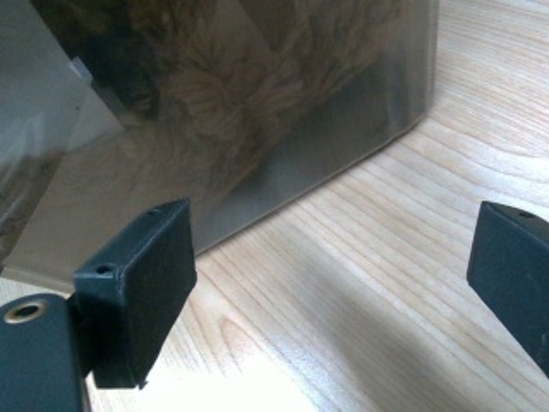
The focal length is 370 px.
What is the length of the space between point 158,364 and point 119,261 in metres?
0.106

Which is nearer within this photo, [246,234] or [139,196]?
[139,196]

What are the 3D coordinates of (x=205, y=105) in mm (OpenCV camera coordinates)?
(-21, -31, 116)

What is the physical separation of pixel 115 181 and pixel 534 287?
119 mm

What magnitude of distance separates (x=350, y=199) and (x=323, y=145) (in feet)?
0.093

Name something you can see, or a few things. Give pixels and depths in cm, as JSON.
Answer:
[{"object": "box", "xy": [189, 110], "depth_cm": 11.6}]

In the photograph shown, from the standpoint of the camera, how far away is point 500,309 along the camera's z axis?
83mm

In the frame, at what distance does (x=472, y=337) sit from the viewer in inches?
4.57

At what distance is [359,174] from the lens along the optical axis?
165 millimetres

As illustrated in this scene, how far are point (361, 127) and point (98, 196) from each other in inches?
3.95

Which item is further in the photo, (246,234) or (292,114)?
(246,234)

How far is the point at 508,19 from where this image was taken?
177 millimetres

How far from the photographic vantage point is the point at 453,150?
0.153 m

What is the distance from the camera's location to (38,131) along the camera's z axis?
0.102 metres

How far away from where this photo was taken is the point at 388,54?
128 millimetres

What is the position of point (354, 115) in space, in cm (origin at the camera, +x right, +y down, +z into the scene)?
(3.1, -3.5, 14.4)

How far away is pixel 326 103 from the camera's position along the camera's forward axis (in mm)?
134
